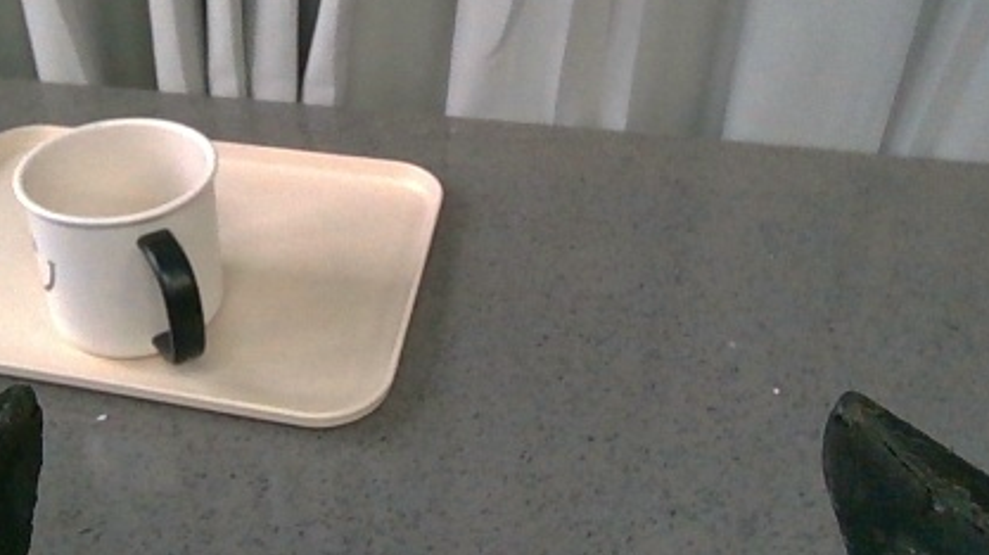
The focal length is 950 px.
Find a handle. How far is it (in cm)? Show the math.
Position in the image: (183, 337)
Edge pixels: (163, 230), (183, 361)
Size in pixels = √((183 - 163)² + (361 - 230)²) = 133 px
Real size ≈ 6.1 cm
Distance = focal length · real size / size in pixels = 950 · 6.1 / 133 = 43.6 cm
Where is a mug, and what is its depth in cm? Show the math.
Position in the image: (115, 193)
Edge pixels: (112, 122), (123, 356)
Size in pixels = √((123 - 112)² + (356 - 122)²) = 234 px
Real size ≈ 12.1 cm
Distance = focal length · real size / size in pixels = 950 · 12.1 / 234 = 49.1 cm
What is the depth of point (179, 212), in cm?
42.6
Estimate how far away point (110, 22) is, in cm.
72.4
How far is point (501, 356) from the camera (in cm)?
46.4
